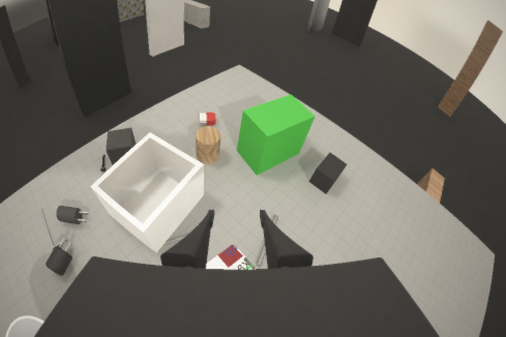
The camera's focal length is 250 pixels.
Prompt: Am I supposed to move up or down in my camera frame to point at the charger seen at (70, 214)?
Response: down

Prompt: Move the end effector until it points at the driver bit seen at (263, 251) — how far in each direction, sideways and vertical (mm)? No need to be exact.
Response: right by 35 mm, then down by 142 mm

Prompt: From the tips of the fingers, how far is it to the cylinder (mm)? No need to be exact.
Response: 242 mm

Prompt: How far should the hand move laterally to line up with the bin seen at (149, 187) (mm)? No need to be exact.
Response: left by 139 mm

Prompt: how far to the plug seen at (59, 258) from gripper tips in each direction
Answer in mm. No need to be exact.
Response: left by 241 mm, then down by 129 mm, then forward by 75 mm

